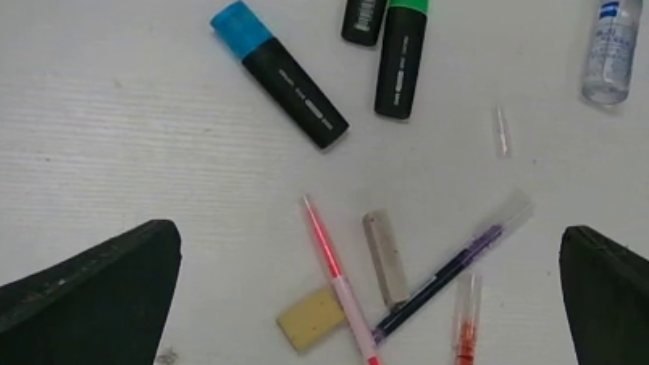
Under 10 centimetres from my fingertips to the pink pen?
Nope

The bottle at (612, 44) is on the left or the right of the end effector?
Right

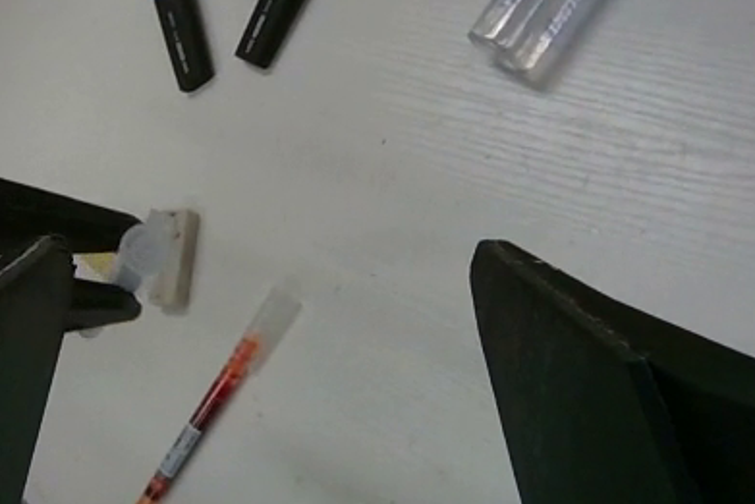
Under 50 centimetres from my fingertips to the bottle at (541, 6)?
Yep

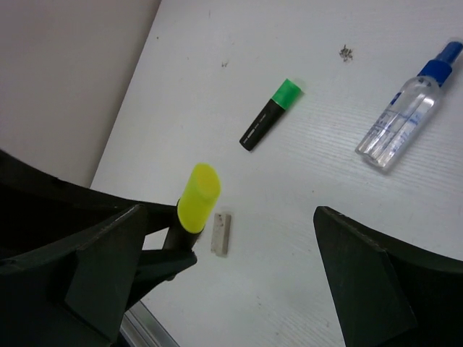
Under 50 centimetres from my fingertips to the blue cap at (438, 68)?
Yep

